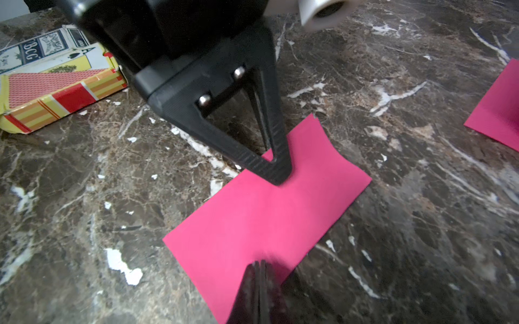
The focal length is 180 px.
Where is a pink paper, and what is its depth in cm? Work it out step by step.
Position in the image: (260, 220)
Edges: (194, 284), (343, 158)
Size in the image = √((343 - 194)² + (284 - 158)²) = 195 px
True size ≈ 12.2 cm
Depth = focal length × true size / size in the image = 180 × 12.2 / 195 = 11.3 cm
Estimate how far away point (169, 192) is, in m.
0.129
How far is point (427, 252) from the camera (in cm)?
10.2
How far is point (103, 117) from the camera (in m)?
0.170
